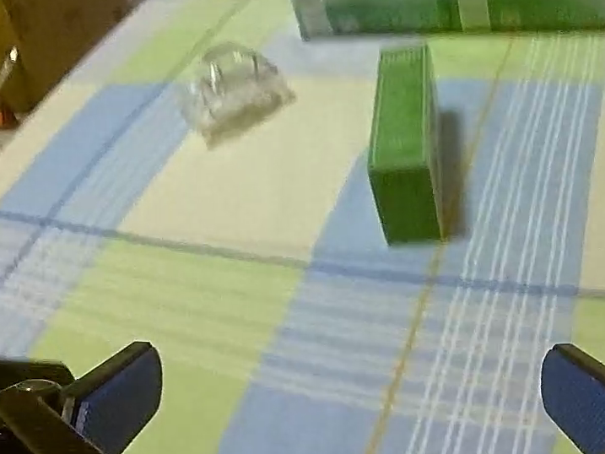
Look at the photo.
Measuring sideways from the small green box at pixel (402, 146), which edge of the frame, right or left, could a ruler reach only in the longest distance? Left.
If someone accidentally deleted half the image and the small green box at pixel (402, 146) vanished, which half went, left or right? Right.
